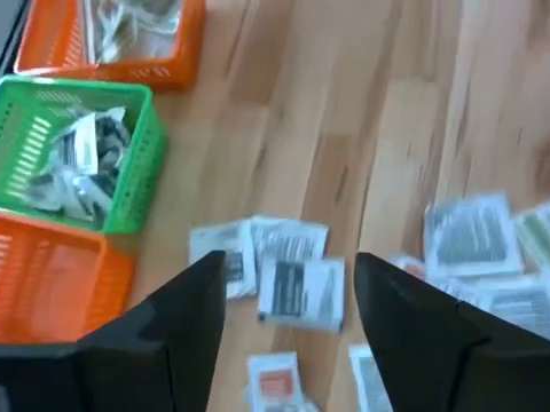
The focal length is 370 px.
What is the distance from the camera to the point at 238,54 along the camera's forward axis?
1.065 ft

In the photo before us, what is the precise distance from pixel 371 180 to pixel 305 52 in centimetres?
12.6

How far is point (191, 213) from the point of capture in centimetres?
29.0

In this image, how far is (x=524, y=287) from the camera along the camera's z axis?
225 mm

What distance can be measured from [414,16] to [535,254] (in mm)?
199

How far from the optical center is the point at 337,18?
313 mm

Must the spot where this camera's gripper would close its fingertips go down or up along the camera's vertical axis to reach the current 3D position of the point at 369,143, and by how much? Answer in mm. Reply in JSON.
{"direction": "up", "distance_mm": 66}

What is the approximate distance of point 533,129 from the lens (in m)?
0.25

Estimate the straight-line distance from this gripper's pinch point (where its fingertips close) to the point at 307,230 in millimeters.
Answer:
156

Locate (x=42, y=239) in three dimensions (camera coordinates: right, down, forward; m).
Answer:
(-0.197, 0.029, 0.306)

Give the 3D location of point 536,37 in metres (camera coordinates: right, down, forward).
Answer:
(0.188, -0.121, 0.272)

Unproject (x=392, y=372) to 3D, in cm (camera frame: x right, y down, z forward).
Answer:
(2.6, 3.7, 8.3)

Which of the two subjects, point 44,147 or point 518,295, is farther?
point 44,147

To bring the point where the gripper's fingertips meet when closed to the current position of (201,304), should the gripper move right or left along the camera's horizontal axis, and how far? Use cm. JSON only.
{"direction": "left", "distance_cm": 2.1}

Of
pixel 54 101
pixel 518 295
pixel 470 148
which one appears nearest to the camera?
pixel 518 295

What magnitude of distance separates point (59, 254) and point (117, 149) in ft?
0.34

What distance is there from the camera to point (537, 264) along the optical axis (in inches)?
8.97

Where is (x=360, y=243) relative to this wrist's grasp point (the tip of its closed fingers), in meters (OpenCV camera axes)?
(0.052, 0.005, 0.146)

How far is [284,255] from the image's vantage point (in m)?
0.26

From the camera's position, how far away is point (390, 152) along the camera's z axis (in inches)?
10.65

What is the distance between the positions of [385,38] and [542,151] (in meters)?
0.14

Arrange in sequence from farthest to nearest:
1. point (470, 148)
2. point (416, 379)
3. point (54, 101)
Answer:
point (54, 101) → point (470, 148) → point (416, 379)

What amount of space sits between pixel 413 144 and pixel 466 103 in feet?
0.16

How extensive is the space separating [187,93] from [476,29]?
0.769 feet

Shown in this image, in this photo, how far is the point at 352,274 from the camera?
251 mm

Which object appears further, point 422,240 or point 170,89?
point 170,89

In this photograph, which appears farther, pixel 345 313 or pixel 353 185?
pixel 353 185
